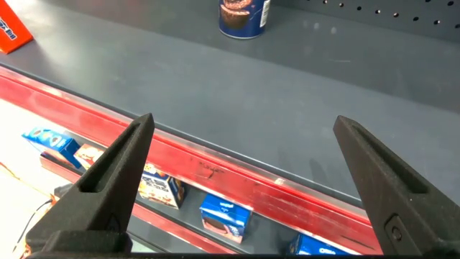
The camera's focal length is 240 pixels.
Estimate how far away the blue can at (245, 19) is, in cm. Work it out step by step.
Real size ≈ 6.6 cm
Edge pixels: (219, 19), (266, 19)
Size in the image = 266 - 219 = 47 px
Distance from the camera = focal length * real size / size in the image = 240 * 6.6 / 47 = 33.7 cm
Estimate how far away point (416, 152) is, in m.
0.24
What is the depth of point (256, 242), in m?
0.56
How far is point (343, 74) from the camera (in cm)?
30.2
